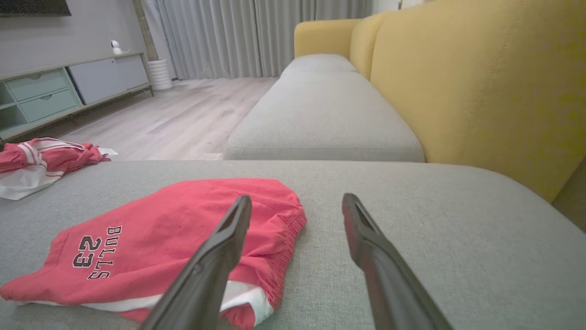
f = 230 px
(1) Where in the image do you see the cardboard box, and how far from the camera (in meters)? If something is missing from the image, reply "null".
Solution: null
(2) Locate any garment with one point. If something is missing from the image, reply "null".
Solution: (183, 239)
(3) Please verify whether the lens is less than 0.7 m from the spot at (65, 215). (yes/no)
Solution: yes
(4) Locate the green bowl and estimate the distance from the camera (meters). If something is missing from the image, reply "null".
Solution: null
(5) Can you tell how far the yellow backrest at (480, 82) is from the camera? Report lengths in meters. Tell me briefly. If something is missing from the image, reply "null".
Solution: 0.433 m from the camera.
